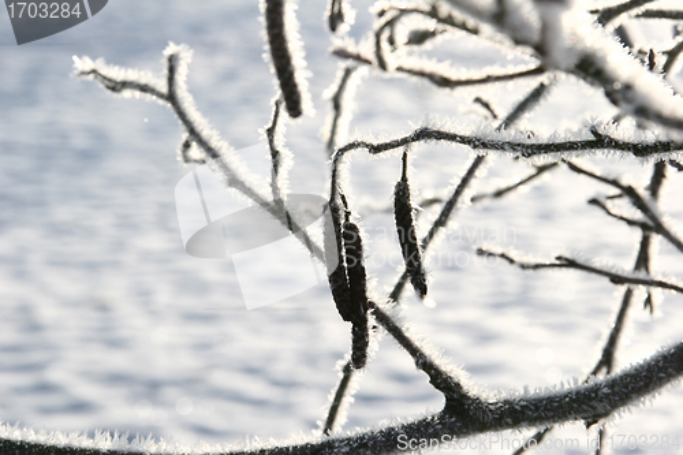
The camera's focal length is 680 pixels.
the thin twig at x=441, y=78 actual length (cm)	5.9
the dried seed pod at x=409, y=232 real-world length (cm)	3.9
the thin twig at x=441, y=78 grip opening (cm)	0.3
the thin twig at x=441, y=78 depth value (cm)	19.2
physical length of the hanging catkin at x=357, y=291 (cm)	4.2
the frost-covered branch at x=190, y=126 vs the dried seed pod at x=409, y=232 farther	frost-covered branch
